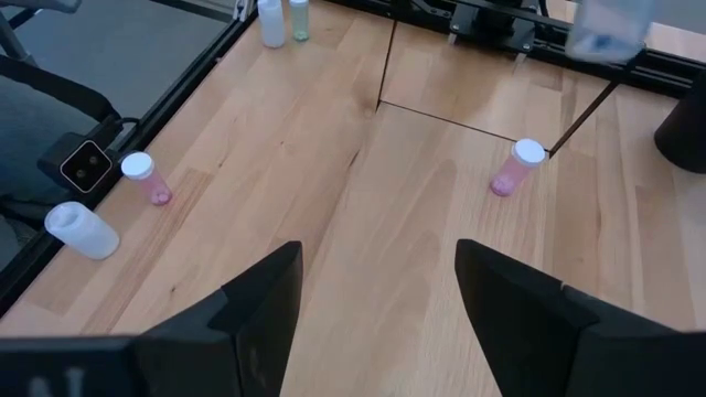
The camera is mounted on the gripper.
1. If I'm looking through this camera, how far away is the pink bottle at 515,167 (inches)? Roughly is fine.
13 inches
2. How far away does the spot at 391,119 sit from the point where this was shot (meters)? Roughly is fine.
0.40 meters
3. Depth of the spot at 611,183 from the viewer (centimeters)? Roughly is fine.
43 centimeters
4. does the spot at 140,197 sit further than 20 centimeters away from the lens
yes
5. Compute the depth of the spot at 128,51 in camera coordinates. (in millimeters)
1504 millimeters
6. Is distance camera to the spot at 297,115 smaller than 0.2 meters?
no
